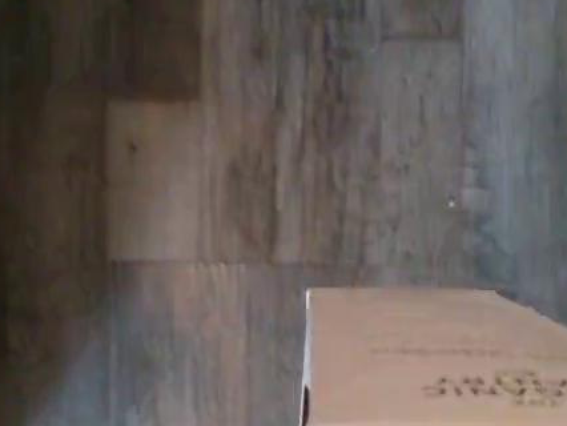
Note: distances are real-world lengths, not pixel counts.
From the spot at pixel (176,7), how far is the spot at pixel (105,39)? Use a full sentence.

The spot at pixel (176,7) and the spot at pixel (105,39) sit about 2.0 in from each other.

What distance is there between the spot at pixel (561,209) and the spot at pixel (273,109)? Use a full sentence.

Measured in 3D, the distance from the spot at pixel (561,209) to the spot at pixel (273,109) is 8.0 in.

At what distance from the camera does the spot at pixel (561,209) appear? Use a full sentence.

The distance from the camera to the spot at pixel (561,209) is 21.1 in.

How far does the camera sit from the spot at pixel (105,39)? Use a full sentence.

Relative to the camera, the spot at pixel (105,39) sits at a depth of 21.3 in.

Along the viewing direction, how far away is the spot at pixel (176,7)? Use a full sentence.

The range from the camera to the spot at pixel (176,7) is 21.1 in.

Give me the range from the camera to the spot at pixel (273,109). Use a full sentence.

The range from the camera to the spot at pixel (273,109) is 21.2 in.

Checking: how far is the spot at pixel (451,261) from my camera right now? Use a full sentence.

From where the picture was taken, the spot at pixel (451,261) is about 21.2 in away.

